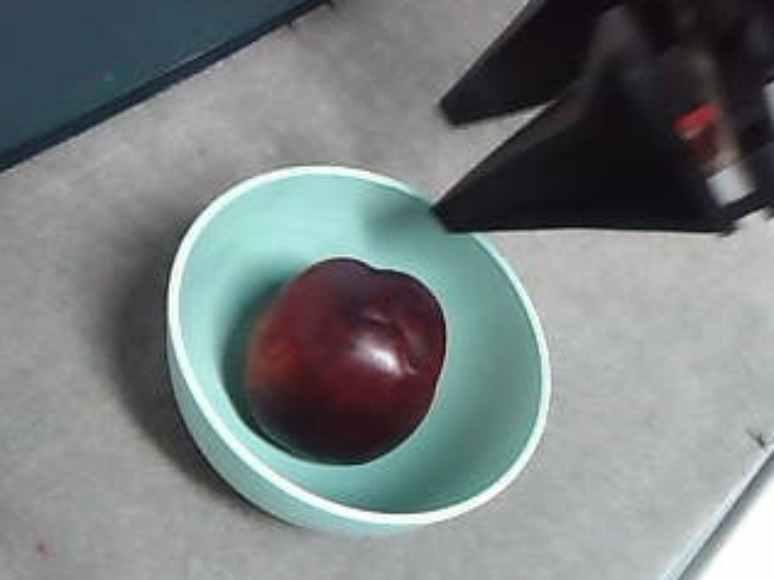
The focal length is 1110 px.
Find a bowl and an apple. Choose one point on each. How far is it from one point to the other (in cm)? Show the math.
Bowl: at (292, 219), depth ≈ 36.2 cm
Apple: at (346, 343), depth ≈ 32.9 cm
Gap across the image ≈ 4.8 cm
Depth gap = 36.2 − 32.9 = 3.3 cm
Straight-line distance = √(gap across the image² + depth gap²) = √(4.8² + 3.3²) = 5.8 cm
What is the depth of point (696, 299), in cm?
46.6
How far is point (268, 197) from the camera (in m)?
0.347
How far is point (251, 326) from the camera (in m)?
0.368
